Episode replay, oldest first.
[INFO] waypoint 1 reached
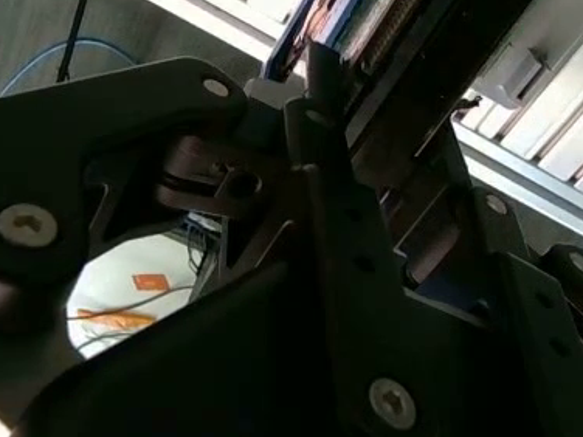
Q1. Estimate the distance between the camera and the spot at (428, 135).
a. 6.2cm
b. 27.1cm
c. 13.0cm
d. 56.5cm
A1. c

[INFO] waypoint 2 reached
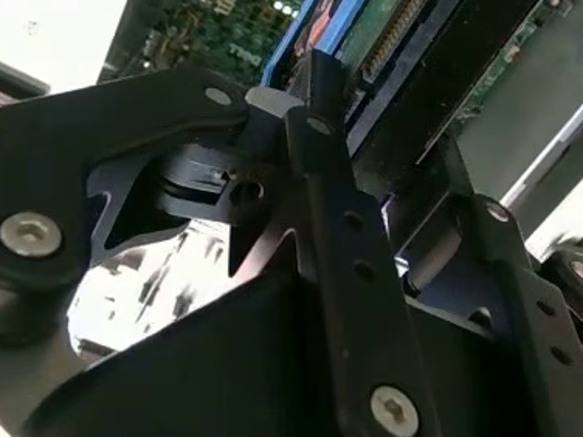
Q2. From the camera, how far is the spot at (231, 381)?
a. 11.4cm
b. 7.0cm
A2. b

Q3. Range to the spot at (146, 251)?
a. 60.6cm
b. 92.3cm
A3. a

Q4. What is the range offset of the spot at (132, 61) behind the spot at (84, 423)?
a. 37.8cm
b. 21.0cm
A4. a

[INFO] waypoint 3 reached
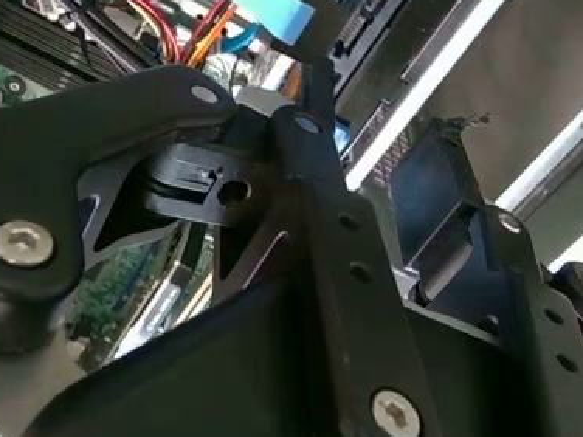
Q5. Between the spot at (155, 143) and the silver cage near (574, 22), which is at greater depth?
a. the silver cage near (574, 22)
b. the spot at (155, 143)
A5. a

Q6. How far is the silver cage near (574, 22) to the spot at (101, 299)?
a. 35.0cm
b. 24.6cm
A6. a

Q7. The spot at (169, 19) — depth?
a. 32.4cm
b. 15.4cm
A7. a

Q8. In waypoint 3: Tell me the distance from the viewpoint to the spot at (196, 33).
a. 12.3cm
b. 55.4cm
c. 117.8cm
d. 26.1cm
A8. d

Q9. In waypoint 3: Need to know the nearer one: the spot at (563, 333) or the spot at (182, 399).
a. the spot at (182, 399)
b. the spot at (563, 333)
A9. a

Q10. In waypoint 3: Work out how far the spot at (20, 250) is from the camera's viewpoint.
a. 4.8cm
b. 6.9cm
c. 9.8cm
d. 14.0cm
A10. b

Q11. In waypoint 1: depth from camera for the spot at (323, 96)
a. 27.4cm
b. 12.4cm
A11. b

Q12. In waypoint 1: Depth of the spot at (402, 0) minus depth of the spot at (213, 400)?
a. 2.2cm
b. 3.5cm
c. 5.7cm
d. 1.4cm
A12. c

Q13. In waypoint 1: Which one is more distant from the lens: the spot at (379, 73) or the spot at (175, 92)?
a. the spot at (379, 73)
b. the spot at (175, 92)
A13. a

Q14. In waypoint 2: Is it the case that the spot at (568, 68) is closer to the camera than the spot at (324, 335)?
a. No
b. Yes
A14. a

